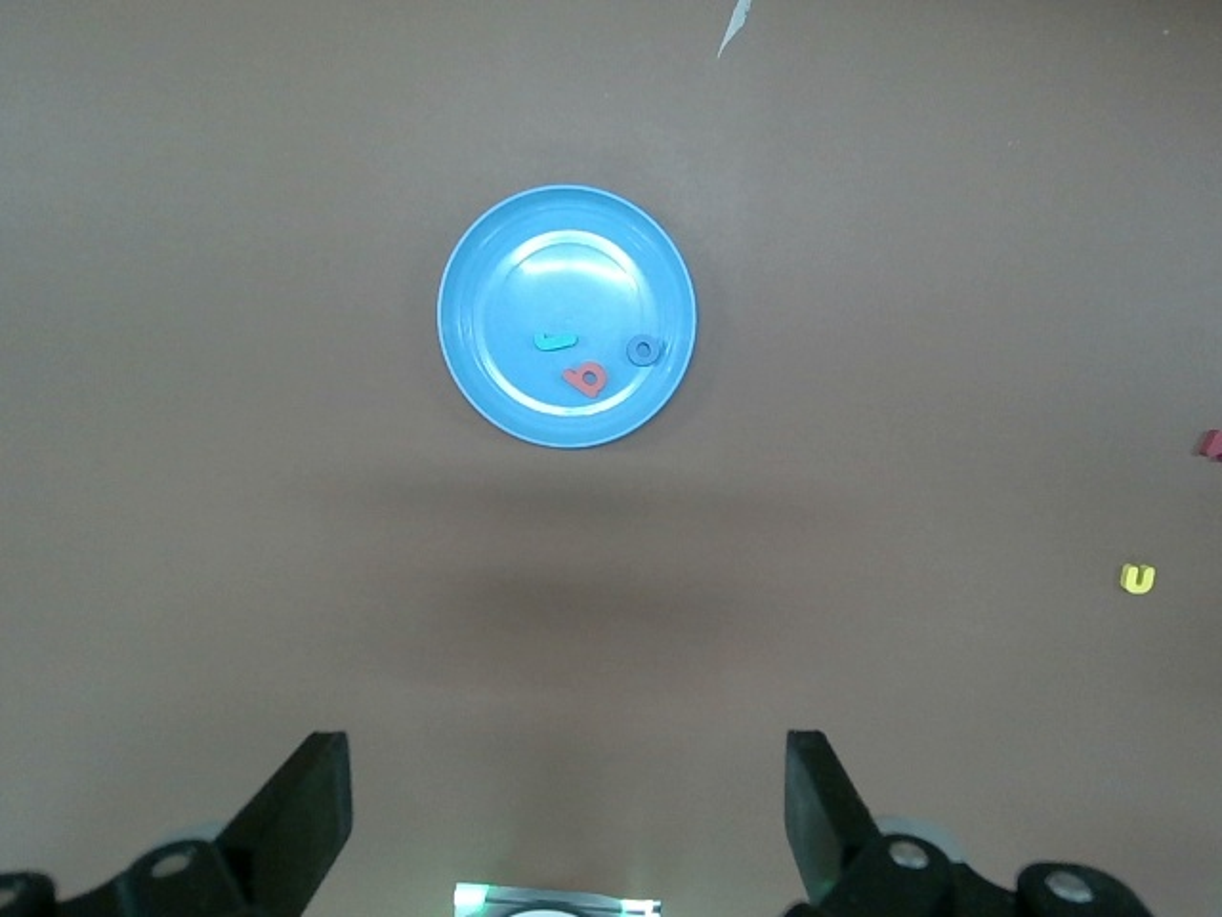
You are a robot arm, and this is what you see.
Q: What's the blue plate's width? Answer in cm.
A: 20.0
Q: depth of the blue plate
Answer in cm.
A: 58.8
